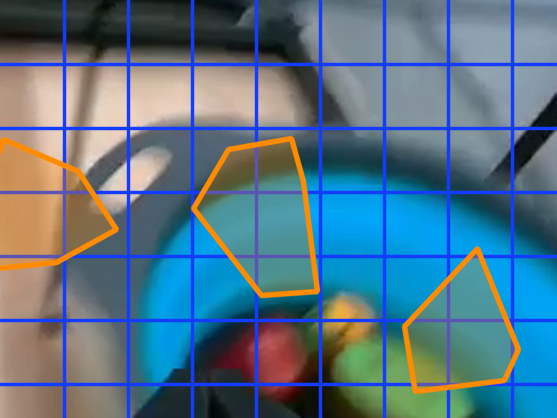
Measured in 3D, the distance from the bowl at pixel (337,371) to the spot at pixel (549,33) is 2.92 m.
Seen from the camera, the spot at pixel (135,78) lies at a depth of 0.48 m.
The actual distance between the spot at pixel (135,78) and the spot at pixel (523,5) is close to 2.84 m.
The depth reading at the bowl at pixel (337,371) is 0.26 m.
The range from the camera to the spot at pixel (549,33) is 2.92 m.
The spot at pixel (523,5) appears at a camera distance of 3.03 m.
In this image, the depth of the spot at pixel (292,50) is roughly 0.54 m.
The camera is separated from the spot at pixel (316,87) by 0.51 m.
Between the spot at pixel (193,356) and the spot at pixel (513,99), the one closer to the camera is the spot at pixel (193,356).
